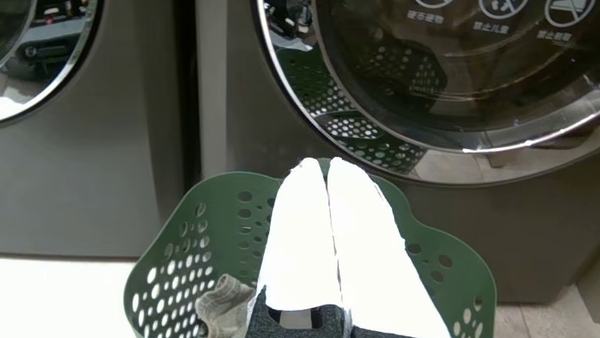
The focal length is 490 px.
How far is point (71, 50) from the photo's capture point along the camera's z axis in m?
0.61

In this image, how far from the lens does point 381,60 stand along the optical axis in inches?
23.49

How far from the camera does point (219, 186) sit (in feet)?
2.12

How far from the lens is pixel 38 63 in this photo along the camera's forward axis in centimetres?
61.2

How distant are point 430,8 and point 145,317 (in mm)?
471

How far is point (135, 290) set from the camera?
1.694 ft

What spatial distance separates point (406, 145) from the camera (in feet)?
2.15

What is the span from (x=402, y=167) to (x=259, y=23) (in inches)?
10.65

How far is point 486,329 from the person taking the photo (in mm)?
543

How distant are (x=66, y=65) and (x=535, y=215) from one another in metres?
0.70

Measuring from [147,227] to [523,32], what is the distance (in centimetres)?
62.8

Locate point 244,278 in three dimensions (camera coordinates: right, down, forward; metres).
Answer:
(-0.087, 0.169, 0.757)

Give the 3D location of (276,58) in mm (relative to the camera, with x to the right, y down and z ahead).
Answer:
(-29, -131, 593)

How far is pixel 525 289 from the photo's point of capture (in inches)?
34.84

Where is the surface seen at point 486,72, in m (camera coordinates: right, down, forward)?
(0.223, -0.116, 0.604)

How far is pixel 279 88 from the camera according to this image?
0.62 m

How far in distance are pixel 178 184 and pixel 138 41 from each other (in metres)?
0.26

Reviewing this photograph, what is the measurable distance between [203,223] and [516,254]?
1.698ft
